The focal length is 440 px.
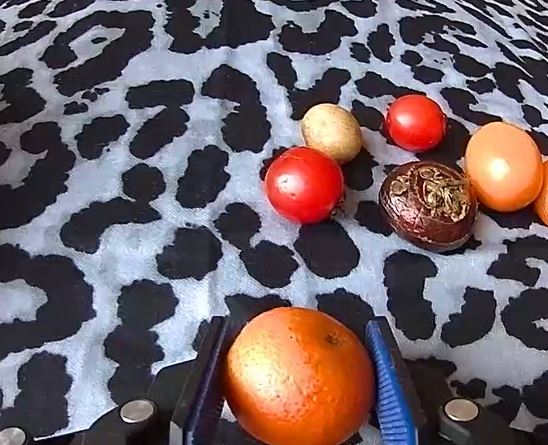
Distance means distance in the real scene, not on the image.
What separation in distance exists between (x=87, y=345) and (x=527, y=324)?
167mm

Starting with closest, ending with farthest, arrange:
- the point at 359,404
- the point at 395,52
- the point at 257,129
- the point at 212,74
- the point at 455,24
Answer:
the point at 359,404 → the point at 257,129 → the point at 212,74 → the point at 395,52 → the point at 455,24

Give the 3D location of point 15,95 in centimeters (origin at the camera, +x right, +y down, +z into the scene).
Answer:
(-14.2, -6.9, 20.0)

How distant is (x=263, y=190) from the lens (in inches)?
7.08

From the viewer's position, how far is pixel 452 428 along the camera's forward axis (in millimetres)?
70

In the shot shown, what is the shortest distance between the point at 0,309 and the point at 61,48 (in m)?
0.166

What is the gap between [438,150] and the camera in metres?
0.203

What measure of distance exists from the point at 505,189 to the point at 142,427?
0.543 ft

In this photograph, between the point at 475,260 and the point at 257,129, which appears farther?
the point at 257,129

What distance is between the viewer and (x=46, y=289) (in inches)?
5.65

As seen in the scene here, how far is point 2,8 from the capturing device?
0.250 meters

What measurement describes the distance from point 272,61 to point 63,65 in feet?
0.399

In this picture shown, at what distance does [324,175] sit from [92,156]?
0.102 m

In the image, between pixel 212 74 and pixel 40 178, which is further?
pixel 212 74

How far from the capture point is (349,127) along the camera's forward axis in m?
0.178

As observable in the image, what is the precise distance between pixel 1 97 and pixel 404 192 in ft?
0.695

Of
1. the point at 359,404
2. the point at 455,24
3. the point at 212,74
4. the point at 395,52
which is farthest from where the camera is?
the point at 455,24

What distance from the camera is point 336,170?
162 millimetres

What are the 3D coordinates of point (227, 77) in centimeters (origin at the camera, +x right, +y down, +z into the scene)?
(-2.5, -7.6, 21.8)

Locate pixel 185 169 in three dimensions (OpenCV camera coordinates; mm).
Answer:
(-38, -22, 181)

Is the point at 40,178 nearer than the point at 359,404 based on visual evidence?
No

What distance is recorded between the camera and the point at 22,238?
0.154 meters

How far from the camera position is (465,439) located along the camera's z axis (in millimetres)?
67
